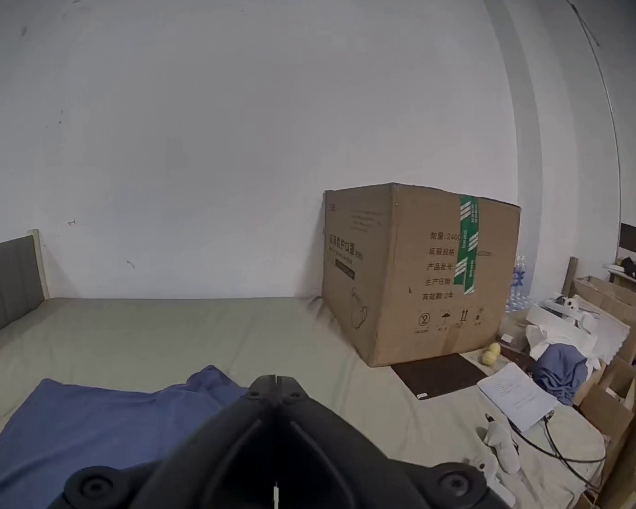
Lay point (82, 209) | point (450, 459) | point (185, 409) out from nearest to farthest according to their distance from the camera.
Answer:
1. point (450, 459)
2. point (185, 409)
3. point (82, 209)

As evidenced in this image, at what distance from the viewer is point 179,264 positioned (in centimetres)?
107.4

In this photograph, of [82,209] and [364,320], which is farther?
[82,209]

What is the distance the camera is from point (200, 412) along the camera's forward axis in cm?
42.9

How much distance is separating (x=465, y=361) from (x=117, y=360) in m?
1.056

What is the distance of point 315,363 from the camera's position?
2.246ft

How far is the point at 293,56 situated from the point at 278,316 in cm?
119.3

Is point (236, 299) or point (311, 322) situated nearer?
point (311, 322)

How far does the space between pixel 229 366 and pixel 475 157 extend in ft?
5.562

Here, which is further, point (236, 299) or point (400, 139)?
point (400, 139)

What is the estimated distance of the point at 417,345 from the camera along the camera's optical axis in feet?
2.329

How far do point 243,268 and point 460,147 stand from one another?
1.404 metres

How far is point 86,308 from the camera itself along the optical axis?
2.732ft

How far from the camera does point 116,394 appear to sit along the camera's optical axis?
42.0 cm

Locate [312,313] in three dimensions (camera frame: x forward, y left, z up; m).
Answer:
(1.045, 0.020, -0.239)

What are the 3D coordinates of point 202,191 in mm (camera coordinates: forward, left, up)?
(1046, 498, 287)

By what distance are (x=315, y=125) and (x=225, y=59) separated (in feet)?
1.765

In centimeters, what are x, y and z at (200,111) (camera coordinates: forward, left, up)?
(97.0, 49.6, 65.1)

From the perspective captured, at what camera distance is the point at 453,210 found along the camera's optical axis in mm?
650

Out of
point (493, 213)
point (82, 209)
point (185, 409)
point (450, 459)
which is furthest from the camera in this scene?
point (82, 209)

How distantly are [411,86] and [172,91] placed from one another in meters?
1.204

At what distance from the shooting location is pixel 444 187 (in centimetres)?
135.8

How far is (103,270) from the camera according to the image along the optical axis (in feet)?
3.173
